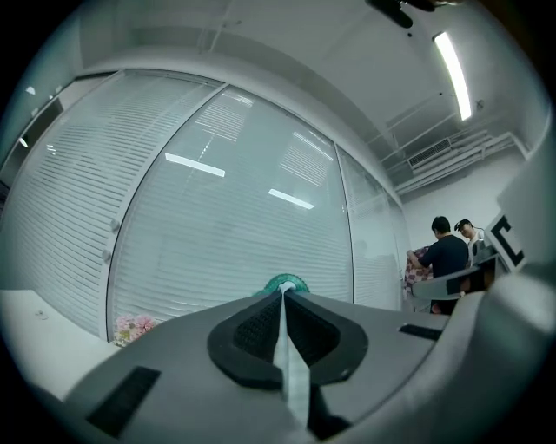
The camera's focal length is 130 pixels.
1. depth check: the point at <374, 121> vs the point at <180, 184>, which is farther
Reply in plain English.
That's the point at <374, 121>.
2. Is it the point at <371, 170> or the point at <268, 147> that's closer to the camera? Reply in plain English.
The point at <268, 147>, I think.
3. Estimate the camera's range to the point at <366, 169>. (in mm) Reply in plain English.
The camera is 1375 millimetres from the point at <366, 169>.
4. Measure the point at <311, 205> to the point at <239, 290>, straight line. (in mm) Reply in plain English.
Around 538 millimetres, point to point.
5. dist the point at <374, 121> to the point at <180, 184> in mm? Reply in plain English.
2694 millimetres or so.
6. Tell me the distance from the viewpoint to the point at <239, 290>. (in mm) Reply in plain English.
It's about 413 millimetres away.
